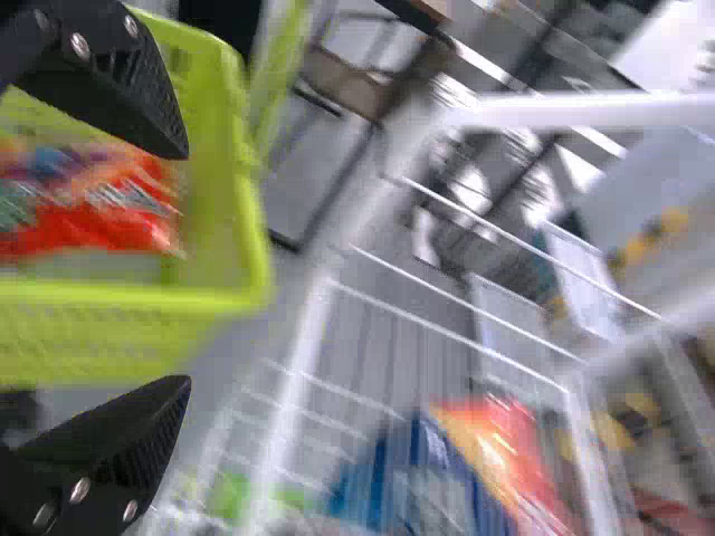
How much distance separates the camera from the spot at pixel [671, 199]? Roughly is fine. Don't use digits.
One hundred sixty-five centimetres.
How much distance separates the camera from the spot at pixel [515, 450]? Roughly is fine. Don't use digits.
Thirty-four centimetres.
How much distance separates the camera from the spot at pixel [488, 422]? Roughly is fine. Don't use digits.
Thirty-six centimetres.
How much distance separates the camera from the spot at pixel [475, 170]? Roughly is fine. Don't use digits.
Two hundred ninety-nine centimetres.
